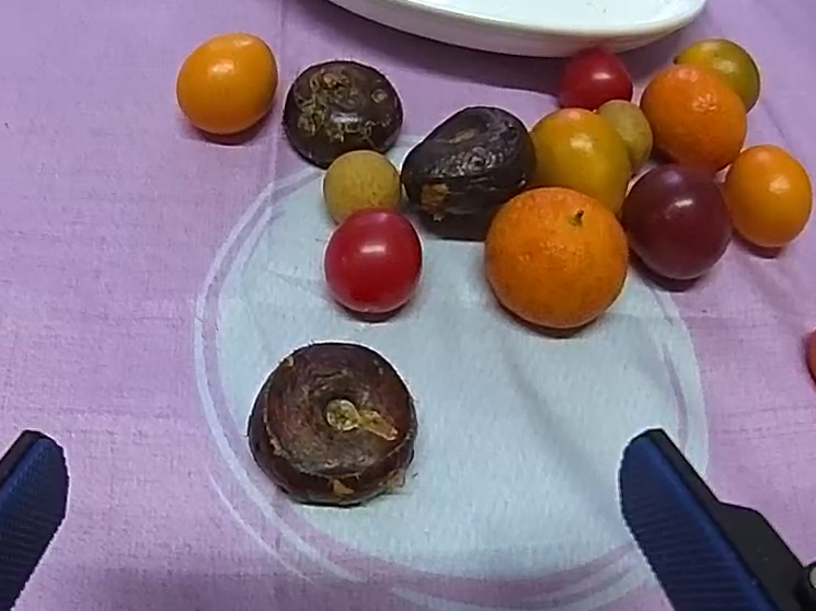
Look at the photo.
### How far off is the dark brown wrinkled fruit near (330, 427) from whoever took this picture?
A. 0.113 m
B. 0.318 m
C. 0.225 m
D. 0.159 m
D.

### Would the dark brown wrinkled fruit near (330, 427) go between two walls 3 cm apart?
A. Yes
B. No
B.

